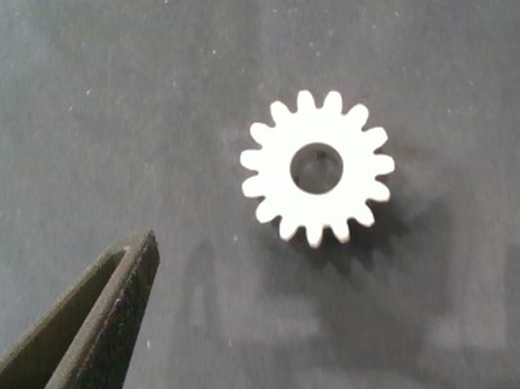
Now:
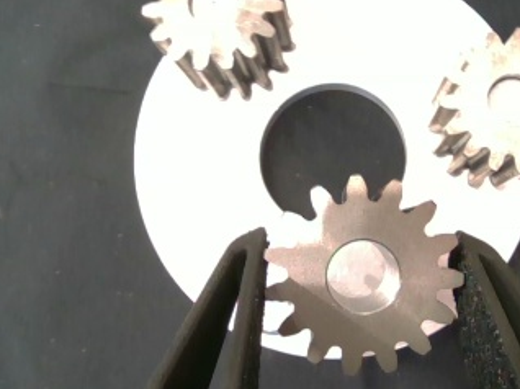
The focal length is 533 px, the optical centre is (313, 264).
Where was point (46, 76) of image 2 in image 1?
out of view
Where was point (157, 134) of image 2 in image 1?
out of view
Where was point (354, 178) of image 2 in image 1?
moved
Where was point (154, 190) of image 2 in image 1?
out of view
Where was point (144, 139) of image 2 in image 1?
out of view
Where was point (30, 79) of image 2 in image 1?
out of view
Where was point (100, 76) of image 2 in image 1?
out of view
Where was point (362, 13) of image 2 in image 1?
out of view
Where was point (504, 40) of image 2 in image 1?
out of view
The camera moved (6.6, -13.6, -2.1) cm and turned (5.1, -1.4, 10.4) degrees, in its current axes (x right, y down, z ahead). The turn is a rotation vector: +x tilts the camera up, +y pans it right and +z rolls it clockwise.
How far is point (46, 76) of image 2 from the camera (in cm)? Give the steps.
Match in image 1: out of view, so can't triangulate
Estimated depth ≈ 19.4 cm
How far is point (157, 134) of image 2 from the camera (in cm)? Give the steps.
Match in image 1: out of view, so can't triangulate
Estimated depth ≈ 18.4 cm
